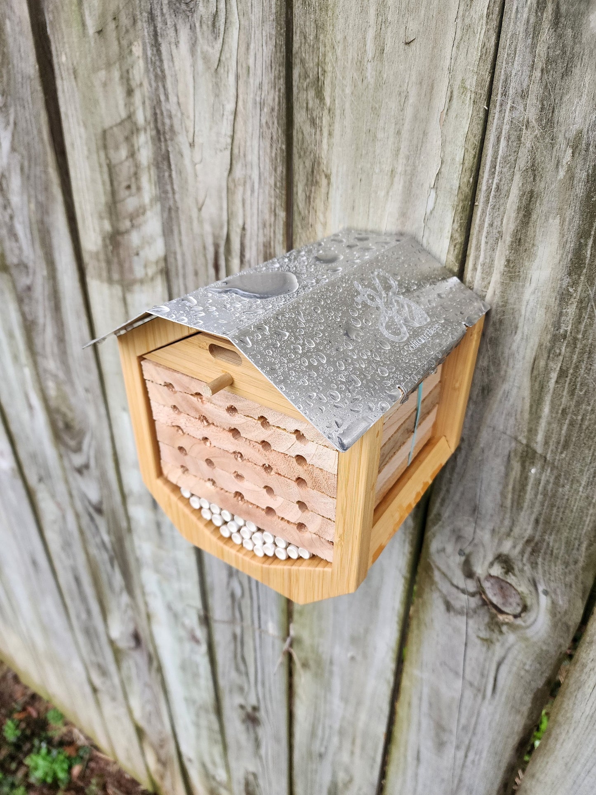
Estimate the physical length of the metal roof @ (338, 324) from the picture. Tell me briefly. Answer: The actual length of the metal roof @ (338, 324) is close to 10.0 inches.
